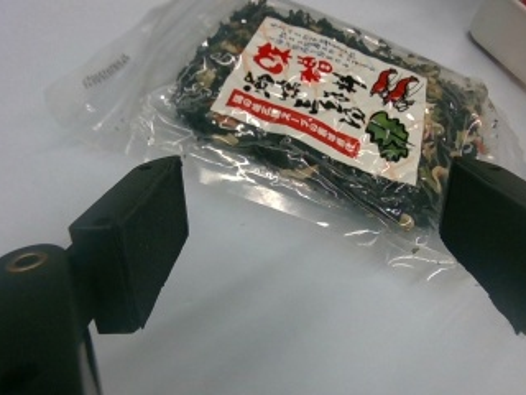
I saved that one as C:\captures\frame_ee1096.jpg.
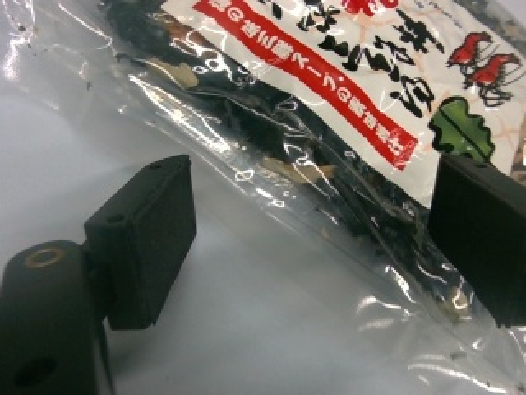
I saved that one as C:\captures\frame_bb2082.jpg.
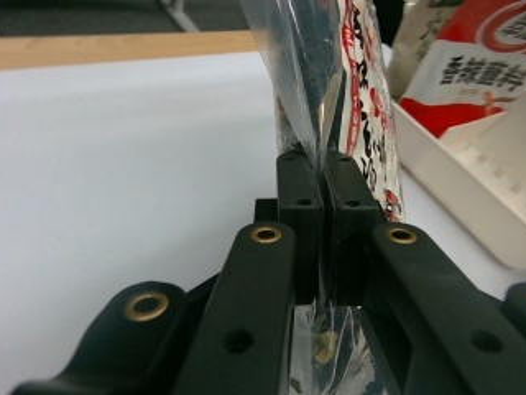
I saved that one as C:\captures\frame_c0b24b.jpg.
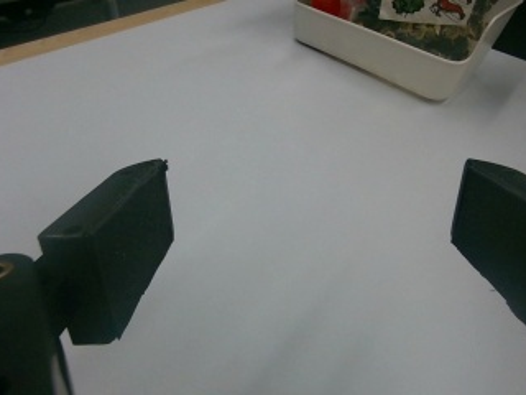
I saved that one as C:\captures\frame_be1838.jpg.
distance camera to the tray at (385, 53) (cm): 37.9
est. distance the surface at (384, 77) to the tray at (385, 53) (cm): 3.0
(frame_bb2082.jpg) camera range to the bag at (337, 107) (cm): 10.5
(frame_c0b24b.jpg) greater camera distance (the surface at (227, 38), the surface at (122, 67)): surface at (227, 38)
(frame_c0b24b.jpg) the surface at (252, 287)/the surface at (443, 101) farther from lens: surface at (443, 101)
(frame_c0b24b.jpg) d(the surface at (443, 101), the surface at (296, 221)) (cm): 31.3
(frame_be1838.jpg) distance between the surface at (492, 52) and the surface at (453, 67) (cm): 22.8
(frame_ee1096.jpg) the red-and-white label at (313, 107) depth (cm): 20.7
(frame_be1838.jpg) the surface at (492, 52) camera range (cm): 49.4
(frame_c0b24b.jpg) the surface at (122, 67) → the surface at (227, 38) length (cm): 16.8
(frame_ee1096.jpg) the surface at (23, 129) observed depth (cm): 19.4
